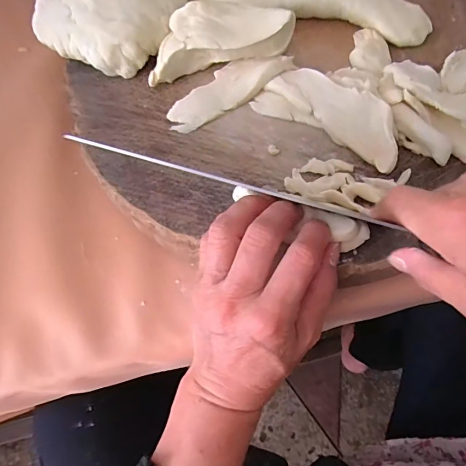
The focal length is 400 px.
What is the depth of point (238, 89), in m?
0.286
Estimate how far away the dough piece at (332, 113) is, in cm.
27.9
